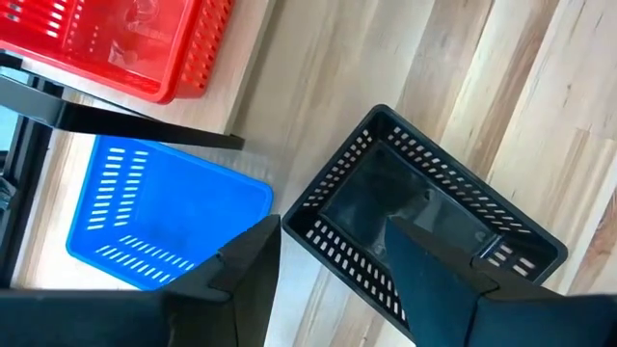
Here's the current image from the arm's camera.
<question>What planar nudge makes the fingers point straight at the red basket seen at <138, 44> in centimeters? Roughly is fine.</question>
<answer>left by 15, up by 7</answer>
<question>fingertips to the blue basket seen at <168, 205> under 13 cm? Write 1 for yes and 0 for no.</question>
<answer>0</answer>
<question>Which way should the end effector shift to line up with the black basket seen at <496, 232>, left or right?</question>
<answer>right</answer>
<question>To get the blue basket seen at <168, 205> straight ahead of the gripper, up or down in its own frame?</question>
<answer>down</answer>
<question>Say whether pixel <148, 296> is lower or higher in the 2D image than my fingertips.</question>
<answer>lower</answer>
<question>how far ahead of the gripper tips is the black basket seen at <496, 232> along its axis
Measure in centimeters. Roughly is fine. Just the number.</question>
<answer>13</answer>
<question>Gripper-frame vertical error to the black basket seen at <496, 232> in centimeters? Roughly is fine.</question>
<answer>down by 7</answer>
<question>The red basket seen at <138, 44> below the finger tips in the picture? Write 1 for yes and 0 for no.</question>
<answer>0</answer>
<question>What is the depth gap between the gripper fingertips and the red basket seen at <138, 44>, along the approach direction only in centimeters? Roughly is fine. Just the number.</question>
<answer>17</answer>
